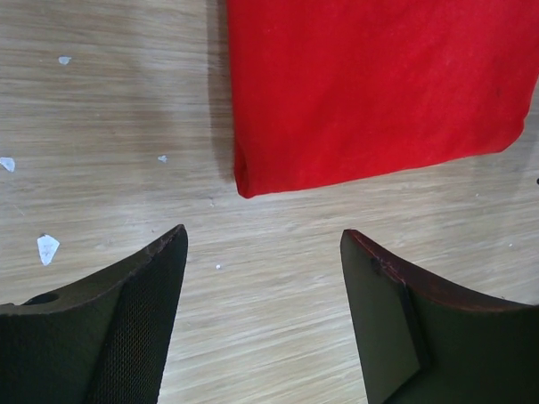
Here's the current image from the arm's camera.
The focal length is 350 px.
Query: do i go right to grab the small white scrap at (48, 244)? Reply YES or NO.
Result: NO
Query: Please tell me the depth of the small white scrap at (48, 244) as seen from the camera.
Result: From where the picture was taken, the small white scrap at (48, 244) is about 17.0 centimetres away.
